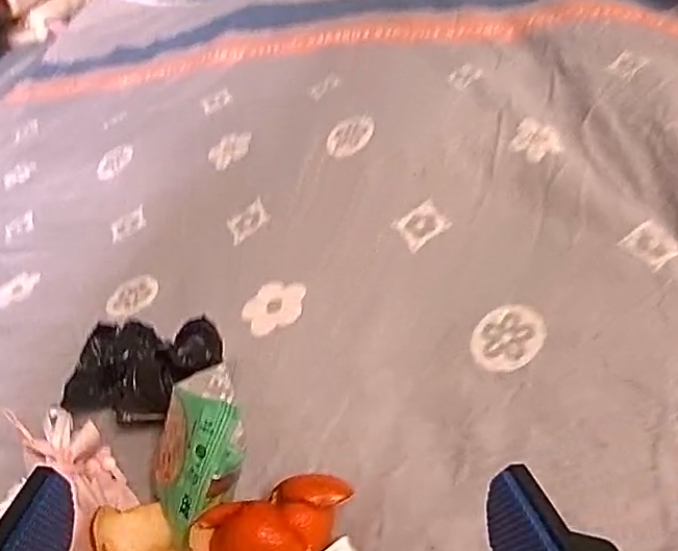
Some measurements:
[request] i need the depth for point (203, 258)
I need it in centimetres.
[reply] 50.2 centimetres
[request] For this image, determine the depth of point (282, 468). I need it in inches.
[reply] 13.1 inches
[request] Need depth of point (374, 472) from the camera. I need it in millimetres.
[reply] 317 millimetres
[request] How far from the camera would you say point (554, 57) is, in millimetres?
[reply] 551 millimetres
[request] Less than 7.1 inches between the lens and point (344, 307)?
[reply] no
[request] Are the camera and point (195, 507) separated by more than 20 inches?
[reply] no
